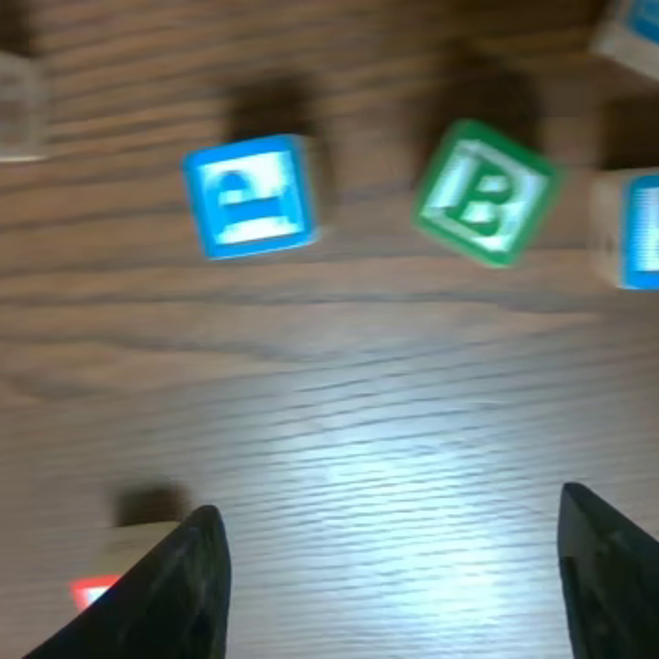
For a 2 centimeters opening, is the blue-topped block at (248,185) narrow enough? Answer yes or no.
no
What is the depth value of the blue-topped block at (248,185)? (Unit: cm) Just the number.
15.9
